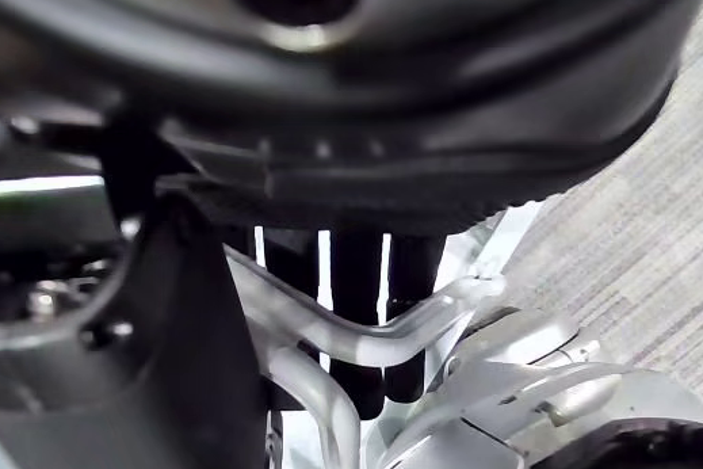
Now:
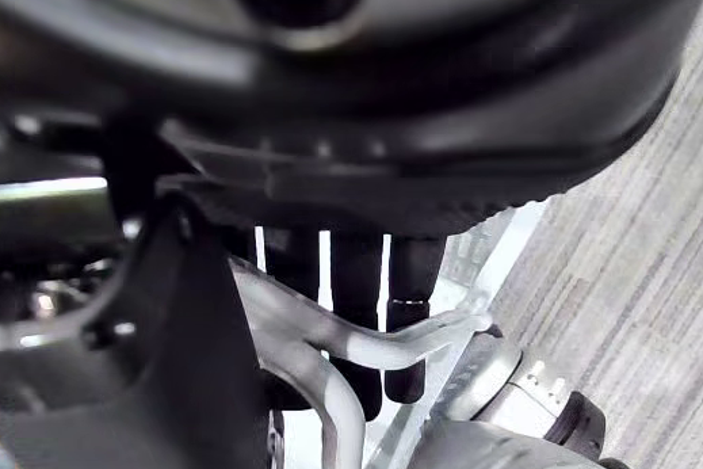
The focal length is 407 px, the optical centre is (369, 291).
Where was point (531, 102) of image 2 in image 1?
on the gripper
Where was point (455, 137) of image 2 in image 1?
on the gripper
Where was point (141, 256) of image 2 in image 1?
on the gripper
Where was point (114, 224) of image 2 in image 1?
on the gripper
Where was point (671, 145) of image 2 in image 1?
out of view
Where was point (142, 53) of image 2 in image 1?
on the gripper
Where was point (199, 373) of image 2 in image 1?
on the gripper
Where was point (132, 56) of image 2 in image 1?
on the gripper
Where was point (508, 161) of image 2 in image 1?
on the gripper
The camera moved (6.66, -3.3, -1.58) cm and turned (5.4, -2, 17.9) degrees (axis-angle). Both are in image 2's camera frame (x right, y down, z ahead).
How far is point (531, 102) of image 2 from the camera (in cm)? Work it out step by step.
Same point in image 1: it moves with the camera, so can't triangulate
Depth: about 5.0 cm
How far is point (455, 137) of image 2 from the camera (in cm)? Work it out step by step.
Same point in image 1: it moves with the camera, so can't triangulate
Depth: about 5.2 cm
